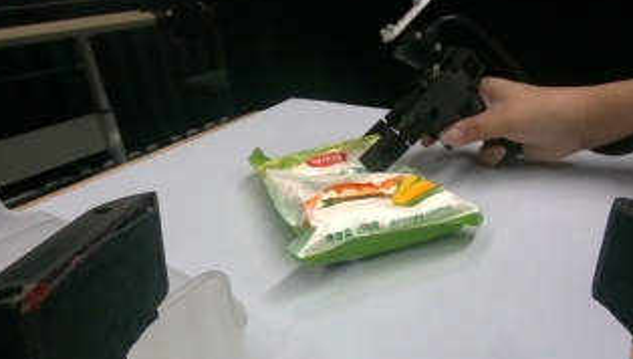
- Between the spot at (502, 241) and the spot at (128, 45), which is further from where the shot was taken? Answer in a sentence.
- From the camera's viewpoint, the farther of the spot at (128, 45) and the spot at (502, 241) is the spot at (128, 45).
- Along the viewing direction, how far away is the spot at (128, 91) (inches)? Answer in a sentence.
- Relative to the camera, the spot at (128, 91) sits at a depth of 93.1 inches.
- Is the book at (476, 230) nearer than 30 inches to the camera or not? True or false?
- I can't spot any book.
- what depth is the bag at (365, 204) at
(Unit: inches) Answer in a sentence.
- The picture puts the bag at (365, 204) at a depth of 11.9 inches.
